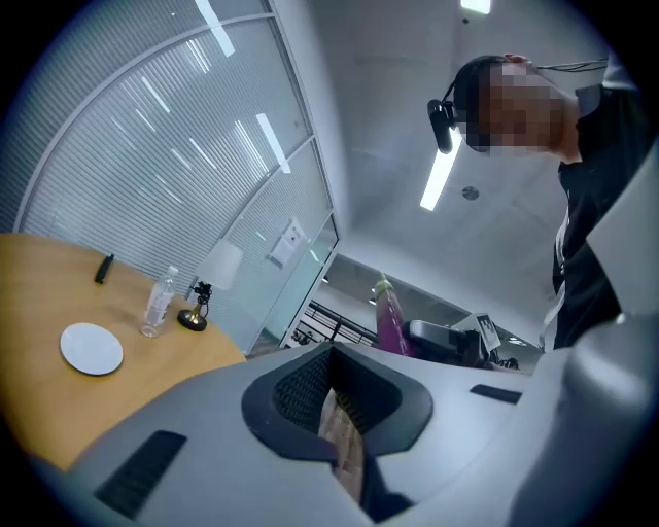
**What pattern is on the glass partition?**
Fine parallel stripes

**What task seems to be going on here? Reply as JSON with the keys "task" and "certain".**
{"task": "unclear; possibly handling items on a table", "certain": false}

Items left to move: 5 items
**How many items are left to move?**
5 items

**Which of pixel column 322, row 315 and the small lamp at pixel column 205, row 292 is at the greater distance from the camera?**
pixel column 322, row 315

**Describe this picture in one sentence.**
A fisheye view from a robot shows a wooden table with a white plate, a plastic bottle and a lamp beside a glass partition, while a person in dark clothing stands at the right.

